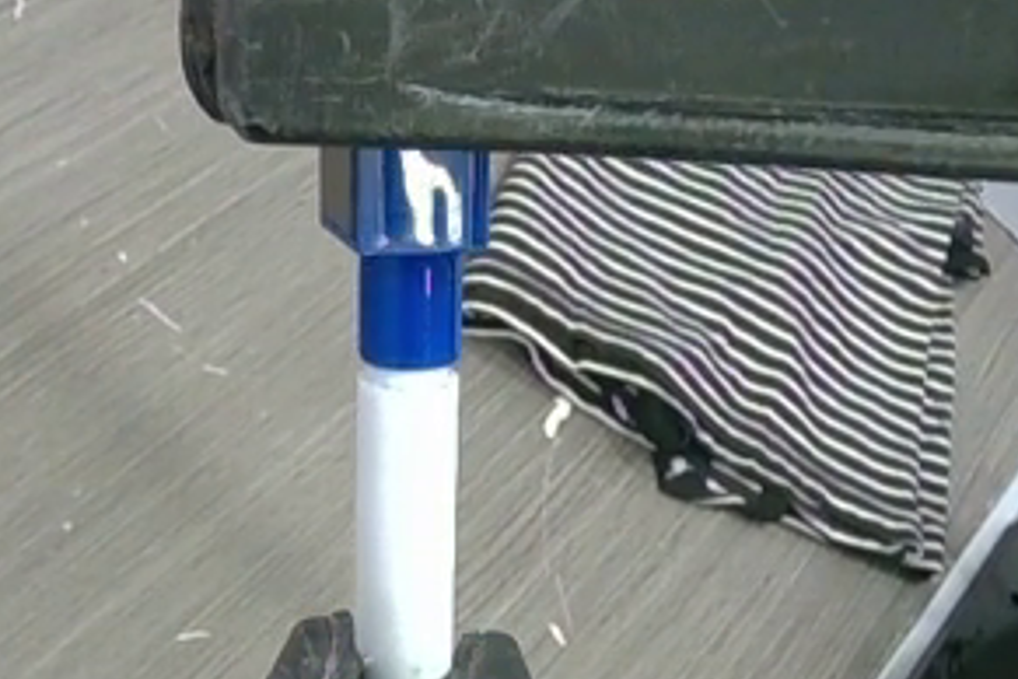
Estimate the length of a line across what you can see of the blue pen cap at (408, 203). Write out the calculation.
Physical size ~ 1.4 cm
Edges: (320, 203), (491, 203)
Size in pixels = 491 - 320 = 171 px
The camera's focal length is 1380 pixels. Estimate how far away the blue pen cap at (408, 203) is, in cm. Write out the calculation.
Distance from the camera = focal length * physical size / size in pixels = 1380 * 1.4 / 171 = 11.3 cm
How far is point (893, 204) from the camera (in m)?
0.620
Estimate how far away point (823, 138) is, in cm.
10.1
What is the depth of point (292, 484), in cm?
45.0
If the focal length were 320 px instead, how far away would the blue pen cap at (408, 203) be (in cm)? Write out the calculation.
Distance from the camera = focal length * physical size / size in pixels = 320 * 1.4 / 171 = 2.6 cm
